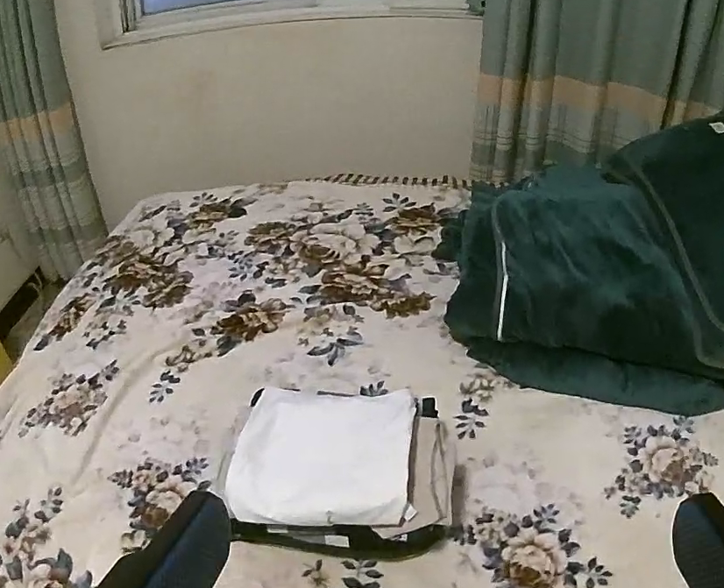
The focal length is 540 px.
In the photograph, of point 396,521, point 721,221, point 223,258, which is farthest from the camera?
point 223,258

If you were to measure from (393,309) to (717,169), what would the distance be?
75.4 centimetres

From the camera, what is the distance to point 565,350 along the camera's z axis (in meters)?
0.91

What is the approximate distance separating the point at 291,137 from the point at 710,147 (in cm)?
129.3

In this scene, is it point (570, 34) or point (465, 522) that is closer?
point (465, 522)

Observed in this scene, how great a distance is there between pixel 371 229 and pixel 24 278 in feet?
5.63

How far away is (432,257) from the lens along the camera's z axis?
4.051 ft

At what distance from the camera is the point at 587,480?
76.4 cm

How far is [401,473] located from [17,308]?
212.7 centimetres

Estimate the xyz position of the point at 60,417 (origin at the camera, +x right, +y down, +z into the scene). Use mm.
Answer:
(-607, 224, 929)

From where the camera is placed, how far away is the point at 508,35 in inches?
52.85

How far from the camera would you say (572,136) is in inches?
60.47

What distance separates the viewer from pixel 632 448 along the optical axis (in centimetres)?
80.0

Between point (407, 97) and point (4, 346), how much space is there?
6.095ft

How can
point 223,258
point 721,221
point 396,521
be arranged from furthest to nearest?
point 223,258
point 721,221
point 396,521

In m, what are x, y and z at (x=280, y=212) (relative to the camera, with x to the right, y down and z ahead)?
(-0.227, -0.223, 1.459)

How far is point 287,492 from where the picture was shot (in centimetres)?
60.7

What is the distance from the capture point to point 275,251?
4.303 feet

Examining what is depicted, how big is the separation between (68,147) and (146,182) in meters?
0.36

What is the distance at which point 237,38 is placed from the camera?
1.61 meters

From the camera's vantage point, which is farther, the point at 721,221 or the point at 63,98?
the point at 63,98

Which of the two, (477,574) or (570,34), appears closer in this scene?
(477,574)

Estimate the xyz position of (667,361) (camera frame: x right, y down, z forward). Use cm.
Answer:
(53.2, 11.2, 83.2)
